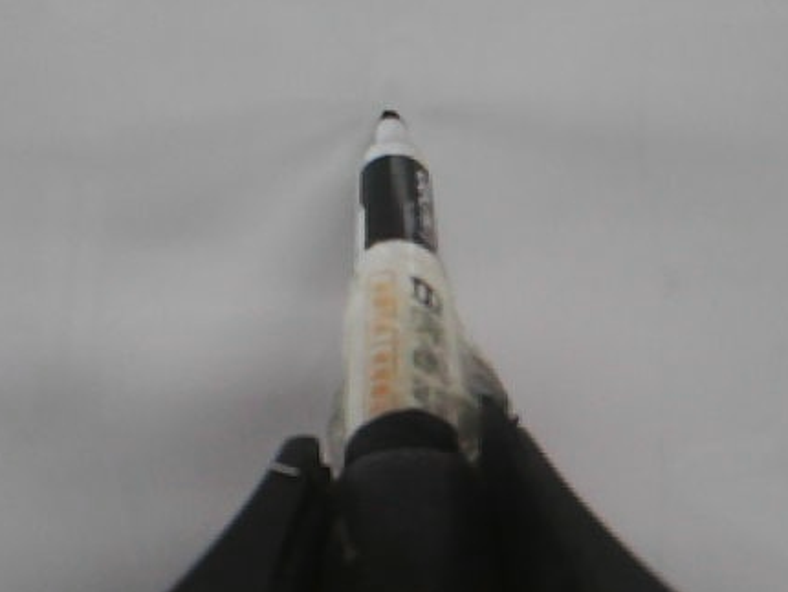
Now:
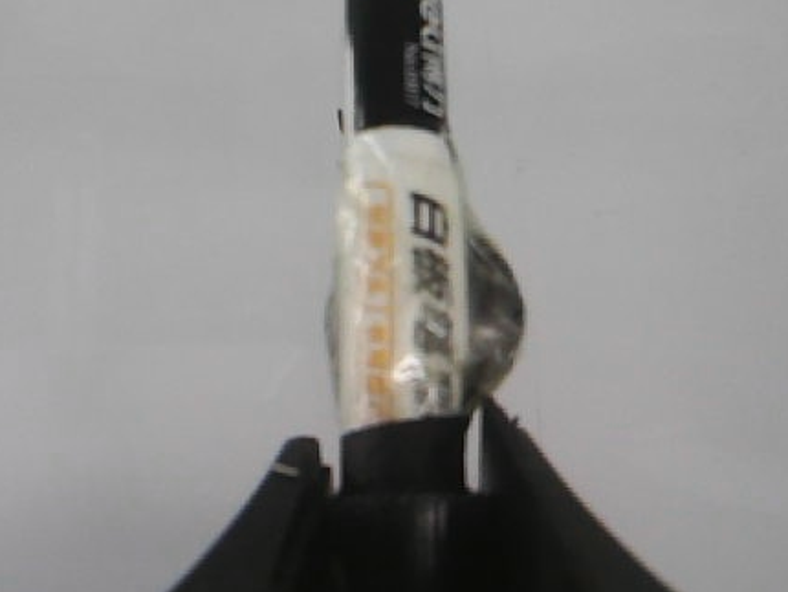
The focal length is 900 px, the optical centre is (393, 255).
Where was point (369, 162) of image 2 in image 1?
moved
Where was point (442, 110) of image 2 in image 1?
moved
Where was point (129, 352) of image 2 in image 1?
[101, 527]
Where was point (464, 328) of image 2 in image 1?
moved
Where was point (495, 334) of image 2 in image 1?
moved
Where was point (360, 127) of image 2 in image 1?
moved
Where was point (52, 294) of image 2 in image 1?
out of view
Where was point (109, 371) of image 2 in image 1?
[74, 548]
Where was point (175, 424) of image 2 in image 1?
out of view
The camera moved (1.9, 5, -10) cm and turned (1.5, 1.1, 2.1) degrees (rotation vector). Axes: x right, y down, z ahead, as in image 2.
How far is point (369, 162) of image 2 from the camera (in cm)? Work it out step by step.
Match in image 1: it moved, so can't triangulate
Estimated depth ≈ 11.0 cm
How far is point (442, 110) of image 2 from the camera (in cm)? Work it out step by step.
Match in image 1: it moved, so can't triangulate
Estimated depth ≈ 11.5 cm
